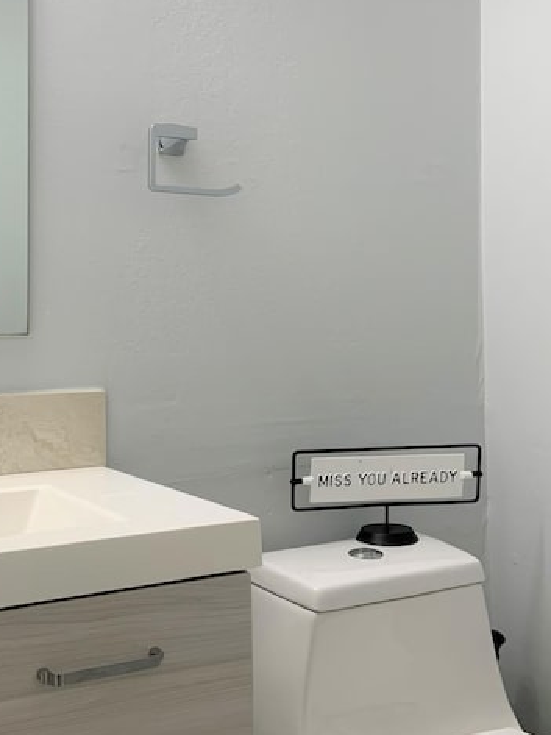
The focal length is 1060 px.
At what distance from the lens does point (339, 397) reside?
1.97 meters

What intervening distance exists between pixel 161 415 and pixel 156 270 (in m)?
0.24

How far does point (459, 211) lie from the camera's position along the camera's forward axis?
6.90 ft

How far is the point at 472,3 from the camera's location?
2088 mm

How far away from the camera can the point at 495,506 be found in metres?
2.15

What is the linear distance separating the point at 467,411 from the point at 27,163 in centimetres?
101

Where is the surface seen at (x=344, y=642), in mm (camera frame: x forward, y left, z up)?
(1641, -102, -415)

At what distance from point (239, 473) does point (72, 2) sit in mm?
843

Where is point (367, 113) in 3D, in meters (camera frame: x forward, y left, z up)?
(1.97, -0.17, 0.48)

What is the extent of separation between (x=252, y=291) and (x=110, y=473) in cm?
43

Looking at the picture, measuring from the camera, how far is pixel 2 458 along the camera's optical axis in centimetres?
161

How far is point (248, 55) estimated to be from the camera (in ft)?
5.99

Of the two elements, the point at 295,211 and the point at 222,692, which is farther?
the point at 295,211

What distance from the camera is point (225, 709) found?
124 cm

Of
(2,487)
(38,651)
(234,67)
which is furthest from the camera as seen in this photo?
(234,67)

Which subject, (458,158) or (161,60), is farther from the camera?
(458,158)

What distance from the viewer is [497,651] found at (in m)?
1.96

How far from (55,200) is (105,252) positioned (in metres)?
0.12

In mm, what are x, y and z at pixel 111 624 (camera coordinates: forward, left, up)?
(1162, 180, -281)

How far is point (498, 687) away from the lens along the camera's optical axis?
70.4 inches

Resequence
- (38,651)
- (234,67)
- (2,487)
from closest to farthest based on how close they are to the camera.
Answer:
(38,651) → (2,487) → (234,67)

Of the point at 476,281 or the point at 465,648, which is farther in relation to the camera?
the point at 476,281

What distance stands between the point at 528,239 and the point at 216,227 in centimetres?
62
